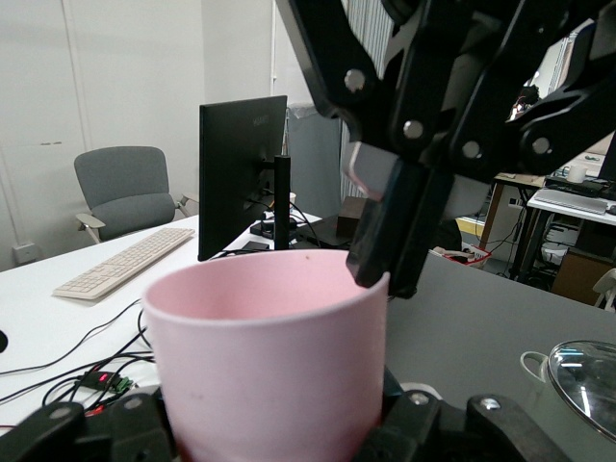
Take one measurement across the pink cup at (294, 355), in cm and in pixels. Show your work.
Physical size ~ 6.1 cm
Edge pixels: (155, 355), (384, 355)
Size in pixels = 384 - 155 = 229 px
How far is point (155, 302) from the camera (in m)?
0.107
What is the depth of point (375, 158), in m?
0.106
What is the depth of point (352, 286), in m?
0.131
